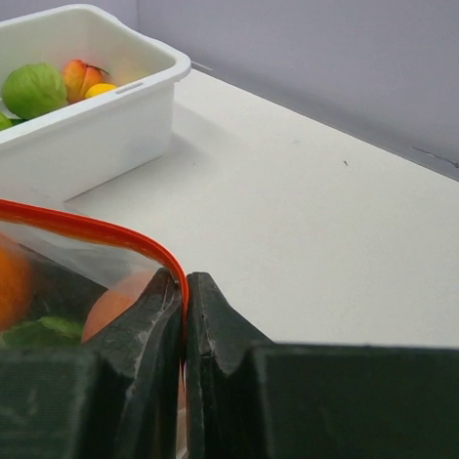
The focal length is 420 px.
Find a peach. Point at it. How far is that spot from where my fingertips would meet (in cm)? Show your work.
Where the fingertips would meet: pixel (184, 279), depth ≈ 14.9 cm
Peach: pixel (80, 73), depth ≈ 69.2 cm
Ahead = object depth - fingertip depth = 69.2 - 14.9 = 54.3 cm
Right of the fingertips ≈ -18.0 cm
Down from the fingertips ≈ -27.2 cm
Distance = sqrt(ahead^2 + right^2 + down^2) = sqrt(54.3^2 + (-18.0)^2 + (-27.2)^2) = 63.3 cm
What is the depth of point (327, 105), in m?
0.722
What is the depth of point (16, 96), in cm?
63.1
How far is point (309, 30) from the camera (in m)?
0.679
